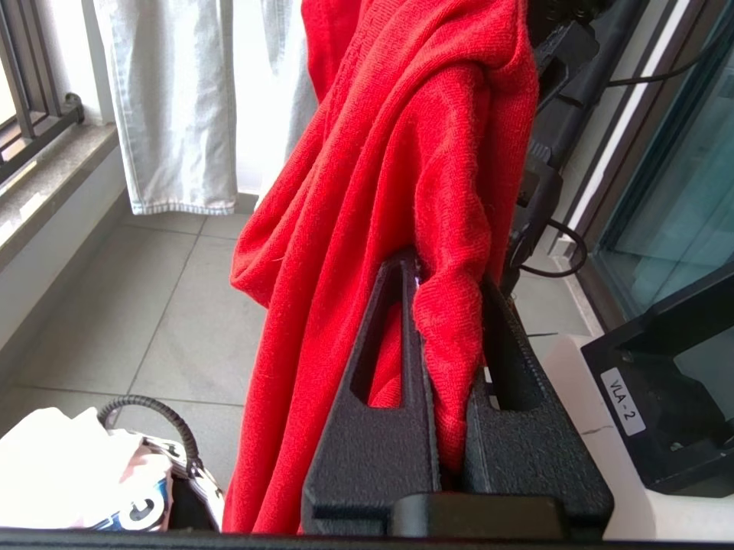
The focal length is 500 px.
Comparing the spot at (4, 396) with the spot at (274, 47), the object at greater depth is the spot at (4, 396).
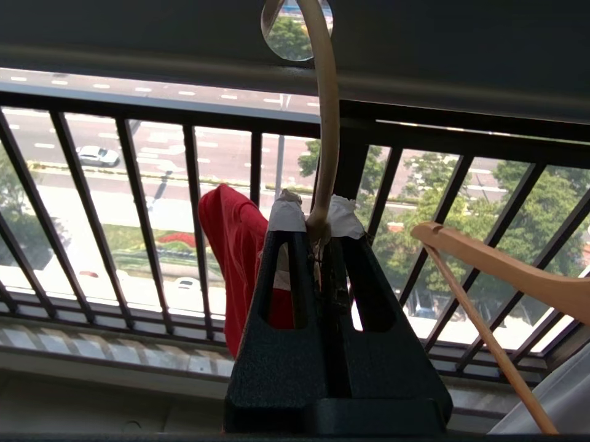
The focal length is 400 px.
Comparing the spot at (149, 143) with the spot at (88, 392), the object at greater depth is the spot at (88, 392).
